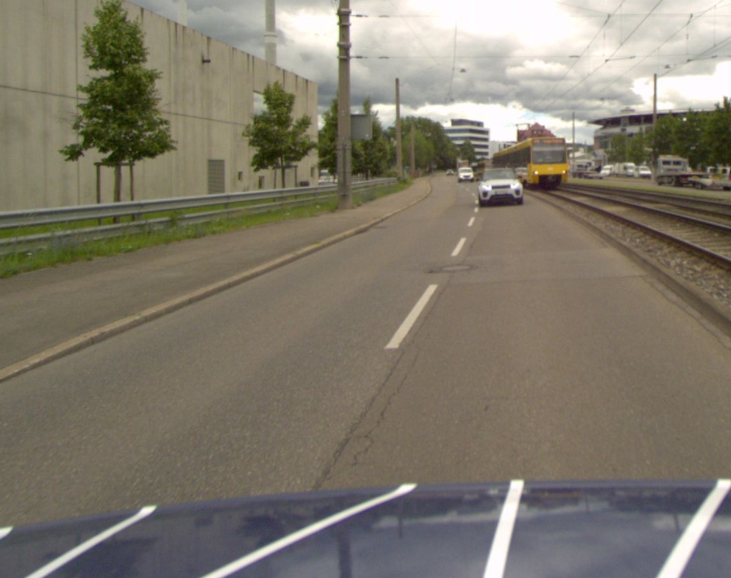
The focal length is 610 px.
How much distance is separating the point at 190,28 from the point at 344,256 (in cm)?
1762

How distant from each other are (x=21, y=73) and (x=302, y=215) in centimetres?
847

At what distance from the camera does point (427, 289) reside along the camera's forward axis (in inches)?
358

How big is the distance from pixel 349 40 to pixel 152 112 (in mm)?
9005

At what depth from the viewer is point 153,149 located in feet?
55.0

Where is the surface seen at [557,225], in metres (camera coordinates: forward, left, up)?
(15.60, -5.12, 1.59)

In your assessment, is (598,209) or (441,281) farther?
(598,209)

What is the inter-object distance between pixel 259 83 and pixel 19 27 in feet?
51.1

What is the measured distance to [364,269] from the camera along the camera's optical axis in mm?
11376

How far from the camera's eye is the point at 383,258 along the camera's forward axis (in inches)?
500

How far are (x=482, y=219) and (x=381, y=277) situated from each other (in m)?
10.6

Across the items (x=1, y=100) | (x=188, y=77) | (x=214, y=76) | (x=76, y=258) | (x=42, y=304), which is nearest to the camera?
(x=42, y=304)

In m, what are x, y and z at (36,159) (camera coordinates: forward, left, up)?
(19.60, 8.79, 3.81)

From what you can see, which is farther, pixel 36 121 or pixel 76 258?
pixel 36 121

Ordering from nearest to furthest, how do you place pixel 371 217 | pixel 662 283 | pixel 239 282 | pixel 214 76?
pixel 662 283
pixel 239 282
pixel 371 217
pixel 214 76

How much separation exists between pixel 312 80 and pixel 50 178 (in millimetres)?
23914

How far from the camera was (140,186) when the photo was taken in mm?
24262

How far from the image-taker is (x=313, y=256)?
1345cm

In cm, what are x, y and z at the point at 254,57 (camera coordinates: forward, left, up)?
(3231, 548, 1188)

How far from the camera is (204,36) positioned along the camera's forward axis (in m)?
27.6

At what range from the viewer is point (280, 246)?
1465cm

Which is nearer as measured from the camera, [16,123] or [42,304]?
[42,304]

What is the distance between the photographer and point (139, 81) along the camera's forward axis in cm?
1573
